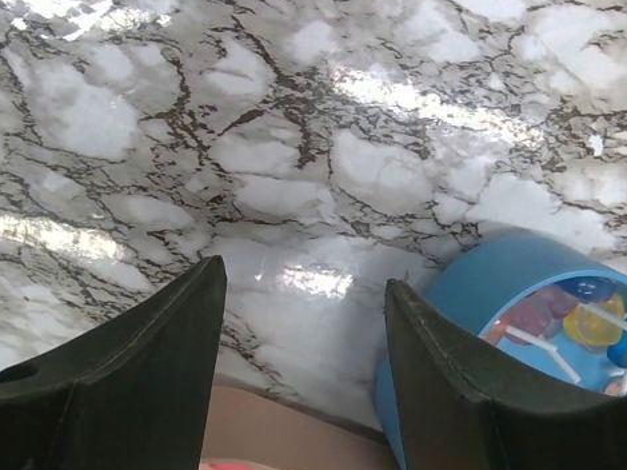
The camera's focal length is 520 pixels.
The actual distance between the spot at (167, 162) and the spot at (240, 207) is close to 1.1 in.
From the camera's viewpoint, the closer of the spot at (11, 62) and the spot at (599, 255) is the spot at (11, 62).
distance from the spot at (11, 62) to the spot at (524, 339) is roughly 7.3 in
